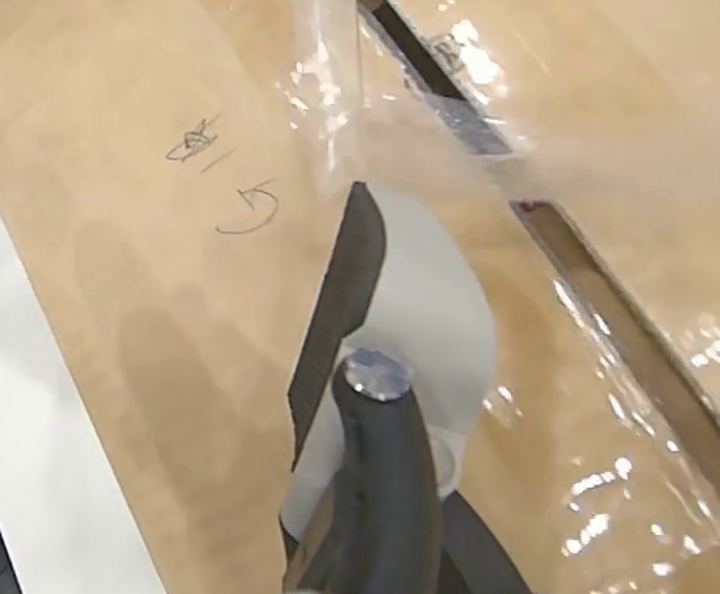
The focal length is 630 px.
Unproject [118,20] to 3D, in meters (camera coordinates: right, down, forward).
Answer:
(-0.066, -0.075, 0.163)

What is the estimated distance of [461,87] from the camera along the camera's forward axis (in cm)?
14.0

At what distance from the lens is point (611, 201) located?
0.14m

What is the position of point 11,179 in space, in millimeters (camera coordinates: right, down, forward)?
(-105, -31, 174)

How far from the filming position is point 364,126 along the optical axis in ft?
0.47

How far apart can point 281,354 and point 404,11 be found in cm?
8.0

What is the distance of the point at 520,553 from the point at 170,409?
0.08 metres

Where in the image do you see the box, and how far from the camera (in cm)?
[70, 242], 16.7 cm

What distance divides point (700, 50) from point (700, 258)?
40 mm

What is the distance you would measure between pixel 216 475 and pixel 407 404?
8.1cm

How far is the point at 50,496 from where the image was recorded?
34.6 cm

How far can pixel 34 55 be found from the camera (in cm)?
17.2

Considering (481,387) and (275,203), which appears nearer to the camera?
(481,387)

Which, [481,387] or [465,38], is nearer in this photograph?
[481,387]

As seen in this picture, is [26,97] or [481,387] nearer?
[481,387]

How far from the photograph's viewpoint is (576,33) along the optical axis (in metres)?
0.14

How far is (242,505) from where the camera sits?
149 mm

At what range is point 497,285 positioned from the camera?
138 millimetres
